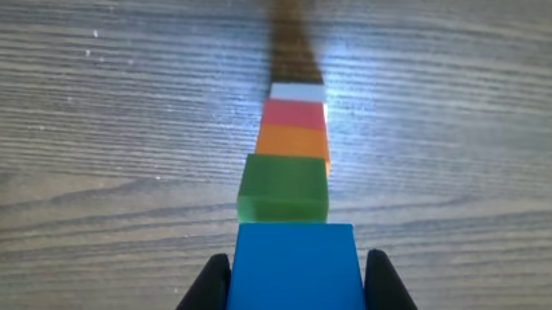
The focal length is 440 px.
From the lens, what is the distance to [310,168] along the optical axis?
13.9cm

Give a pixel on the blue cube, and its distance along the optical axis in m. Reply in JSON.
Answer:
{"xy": [297, 299], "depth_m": 0.079}

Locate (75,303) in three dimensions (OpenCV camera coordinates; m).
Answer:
(-0.129, 0.097, 0.289)

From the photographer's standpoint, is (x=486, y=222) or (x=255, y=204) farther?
(x=486, y=222)

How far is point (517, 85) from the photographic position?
0.686 ft

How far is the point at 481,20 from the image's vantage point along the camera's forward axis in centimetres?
19.6

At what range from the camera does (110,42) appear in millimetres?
209

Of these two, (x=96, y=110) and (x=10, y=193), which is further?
(x=10, y=193)

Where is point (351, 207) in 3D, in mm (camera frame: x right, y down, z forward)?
(42, 29, 246)

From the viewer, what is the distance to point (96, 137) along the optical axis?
0.760 feet

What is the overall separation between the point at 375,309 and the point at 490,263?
22.2 centimetres

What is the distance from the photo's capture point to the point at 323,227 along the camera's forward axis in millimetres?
96

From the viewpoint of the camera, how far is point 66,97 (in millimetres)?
222

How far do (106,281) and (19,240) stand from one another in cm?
5.6

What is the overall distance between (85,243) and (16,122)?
81 mm

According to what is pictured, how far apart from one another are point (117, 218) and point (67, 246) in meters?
0.040

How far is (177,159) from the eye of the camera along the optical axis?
23.6 centimetres

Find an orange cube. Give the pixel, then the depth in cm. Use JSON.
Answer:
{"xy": [293, 141], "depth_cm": 15.6}

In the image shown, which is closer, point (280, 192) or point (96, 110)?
point (280, 192)

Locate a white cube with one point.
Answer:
(297,91)
